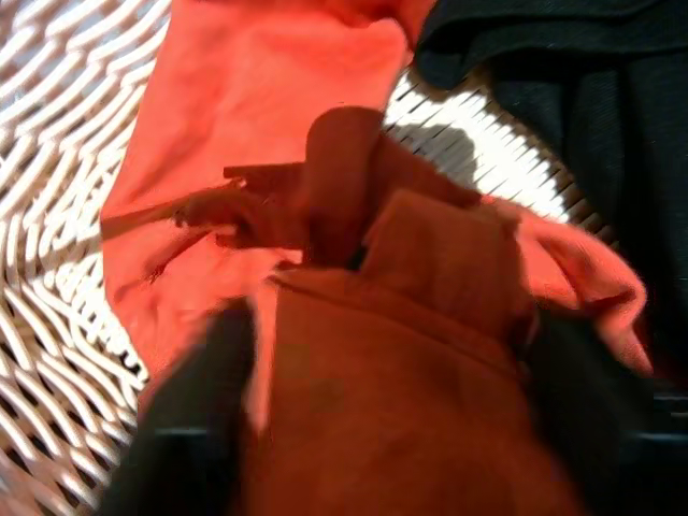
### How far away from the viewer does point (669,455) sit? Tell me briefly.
Roughly 2.8 inches.

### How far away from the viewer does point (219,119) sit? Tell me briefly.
Roughly 8.4 inches.

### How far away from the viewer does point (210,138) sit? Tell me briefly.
Roughly 8.4 inches.

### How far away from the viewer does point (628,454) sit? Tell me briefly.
Roughly 2.9 inches.

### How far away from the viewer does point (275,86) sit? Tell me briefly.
Roughly 8.4 inches.

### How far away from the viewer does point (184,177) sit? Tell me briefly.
Roughly 8.2 inches.

